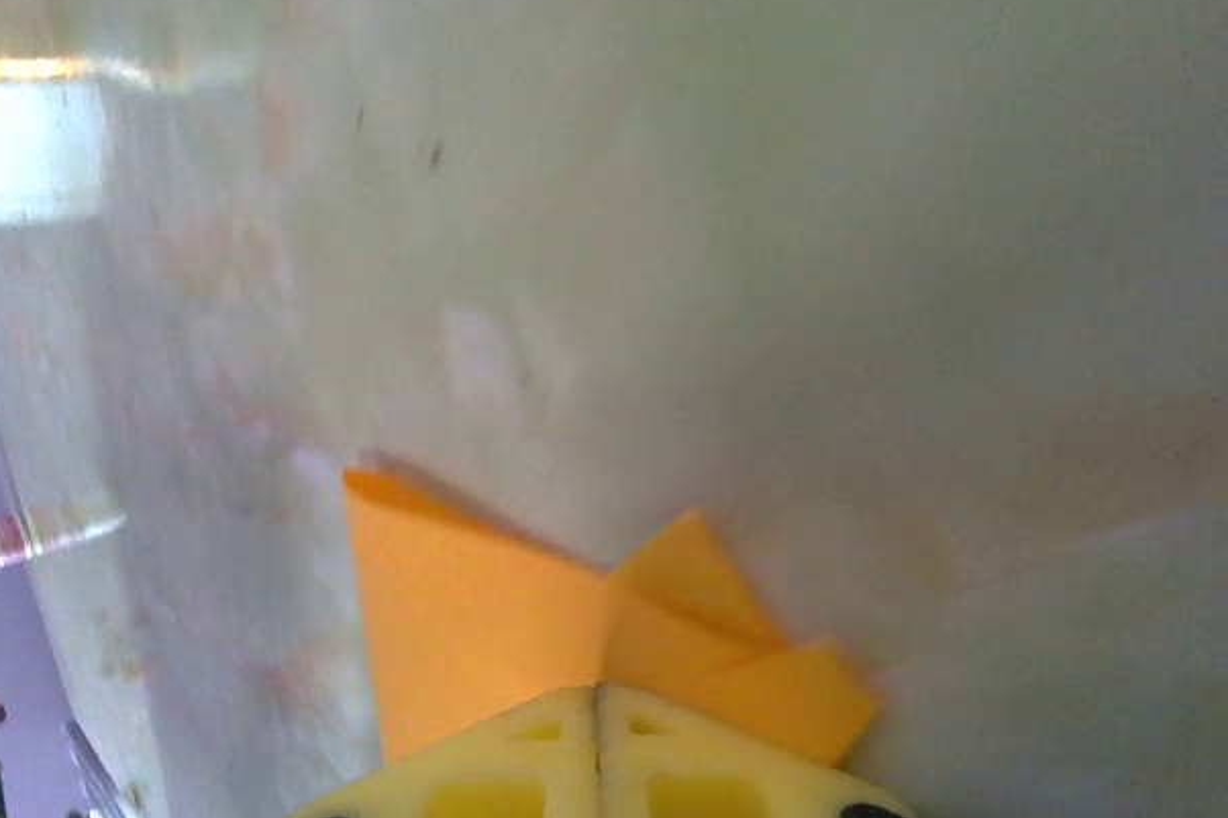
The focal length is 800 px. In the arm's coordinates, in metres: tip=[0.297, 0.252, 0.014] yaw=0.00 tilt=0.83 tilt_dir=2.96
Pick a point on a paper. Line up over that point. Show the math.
Paper: at (474, 615)
Going straight down, the gripper lands at: (615, 709)
Error right in the picture ≈ -0.024 m
Error up in the picture ≈ 0.004 m
Picture right, in the arm's axes = (cos(yaw), sin(yaw)) = (cos(0.00), sin(0.00)) = (1.000, 0.000)
Picture up, in the arm's axes = (-sin(yaw), cos(yaw)) = (0.000, 1.000)
Move = error right × picture right + error up × picture up = -0.024 × (1.000, 0.000) + 0.004 × (0.000, 1.000) = (-0.024, 0.004) m
New position = tip + move = (0.297, 0.252) + (-0.024, 0.004) = (0.273, 0.256) m
Distance to move = √((-0.024)² + 0.004²) = 0.024 m
Lined up to begin with (within 0.02 m)? 0.024 ≥ 0.02, so no
